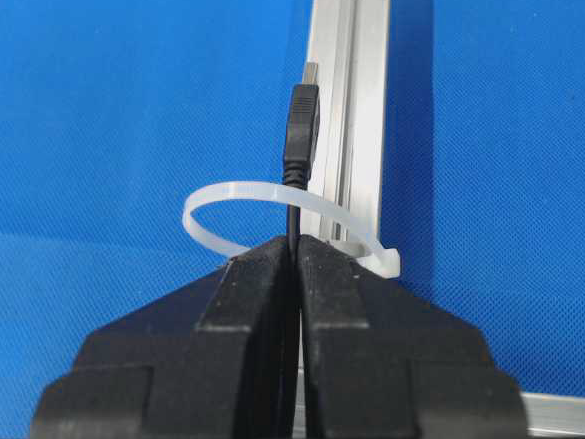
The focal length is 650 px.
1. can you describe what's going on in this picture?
a dark gripper reaches in from the bottom edge, with a thin black piece sticking up from between its jaws. a curved white strip loops around in front of a pale bar, and all of it is over a textured backdrop.
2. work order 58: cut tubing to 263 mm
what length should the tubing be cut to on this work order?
263 mm
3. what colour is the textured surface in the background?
blue
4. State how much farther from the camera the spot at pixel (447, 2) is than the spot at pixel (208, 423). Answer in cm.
The gap is 22.1 centimetres.
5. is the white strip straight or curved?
it's curved round into a loop.
